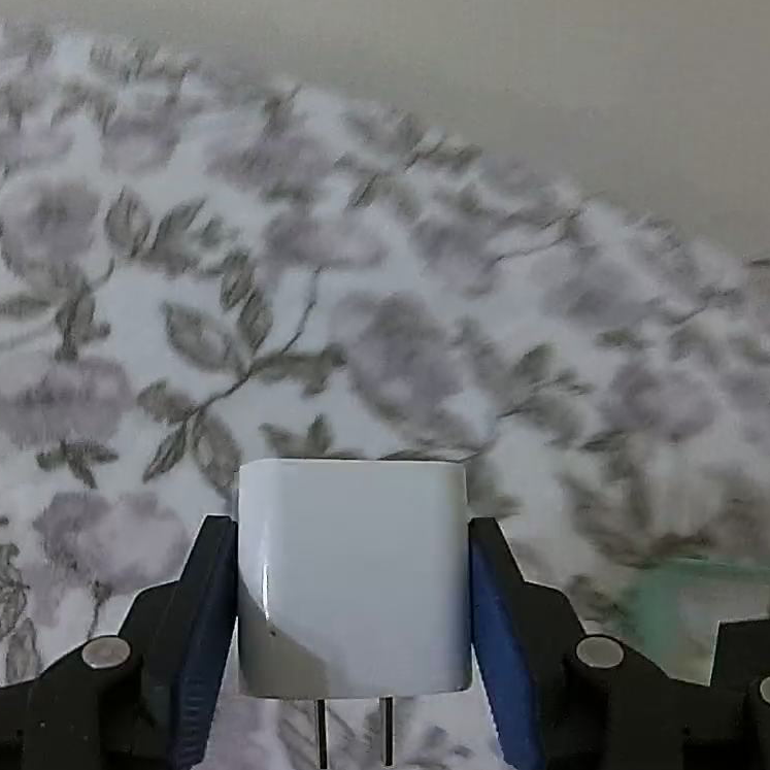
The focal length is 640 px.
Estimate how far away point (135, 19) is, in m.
0.43
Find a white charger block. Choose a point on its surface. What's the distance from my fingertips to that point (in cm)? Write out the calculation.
Where the fingertips would meet: pixel (343, 537), depth ≈ 13.1 cm
White charger block: pixel (349, 549), depth ≈ 9.7 cm
Ahead = object depth - fingertip depth = 9.7 - 13.1 = -3.4 cm
Right of the fingertips ≈ 0.1 cm
Down from the fingertips ≈ -0.7 cm
Total distance = √(ahead² + right² + down²) = √((-3.4)² + 0.1² + (-0.7)²) = 3.5 cm
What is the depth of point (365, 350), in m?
0.30
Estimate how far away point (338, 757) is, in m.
0.20
